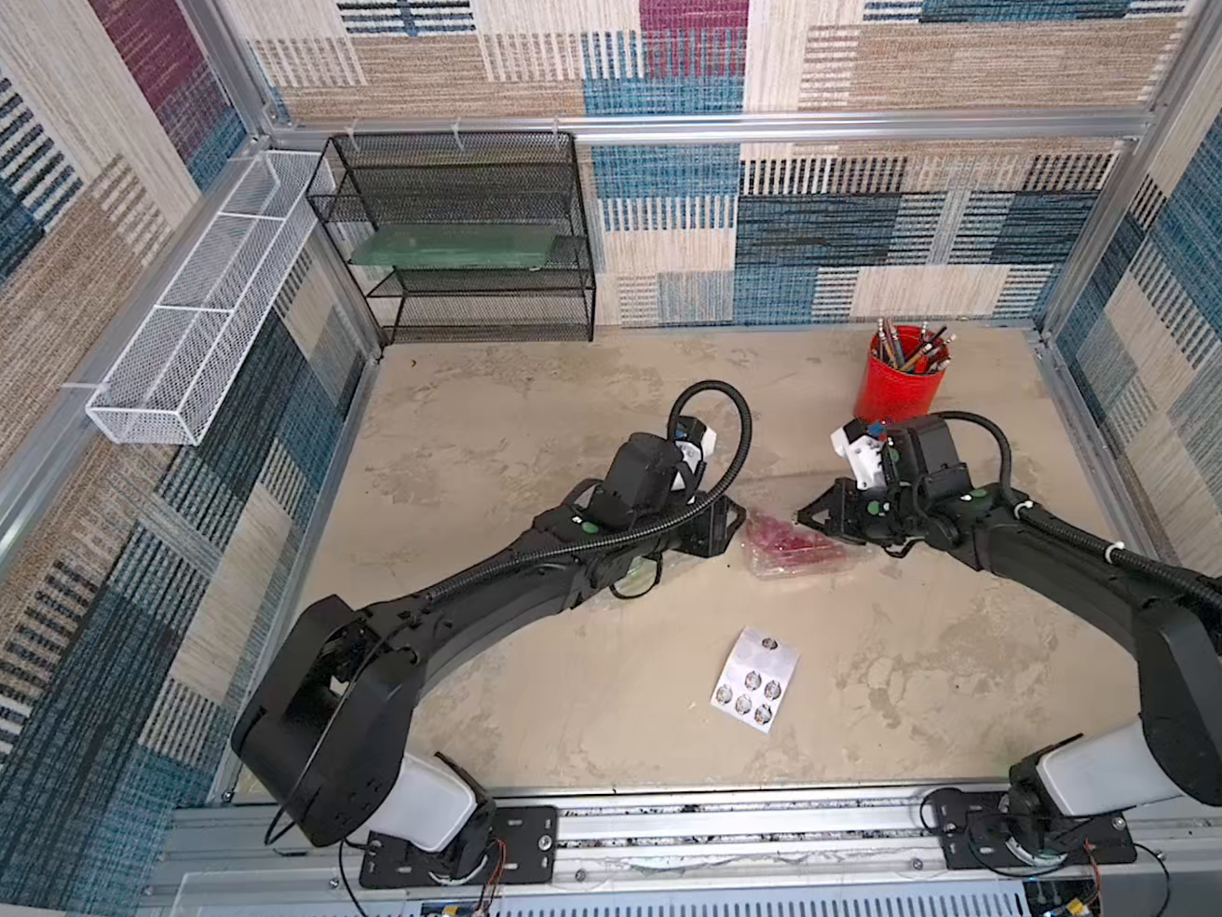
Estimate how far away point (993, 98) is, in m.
0.955
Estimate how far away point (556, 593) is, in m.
0.575
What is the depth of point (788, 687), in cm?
83.7
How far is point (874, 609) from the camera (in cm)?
91.8
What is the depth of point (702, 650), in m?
0.882
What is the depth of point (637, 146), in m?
1.006
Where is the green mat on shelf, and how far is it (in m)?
(399, 246), 0.993 m
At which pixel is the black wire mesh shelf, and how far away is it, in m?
(473, 239), 1.008 m
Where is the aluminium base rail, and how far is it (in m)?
(727, 861), 0.741 m
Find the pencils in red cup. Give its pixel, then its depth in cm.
(931, 354), 98.5 cm
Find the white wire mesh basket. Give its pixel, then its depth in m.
(160, 396), 0.704 m
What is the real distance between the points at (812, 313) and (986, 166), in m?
0.364
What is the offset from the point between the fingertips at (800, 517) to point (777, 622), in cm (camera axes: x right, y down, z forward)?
-2.7, 13.7, 1.6
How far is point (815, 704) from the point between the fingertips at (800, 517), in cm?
21.8
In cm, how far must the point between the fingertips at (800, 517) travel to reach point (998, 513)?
29.0
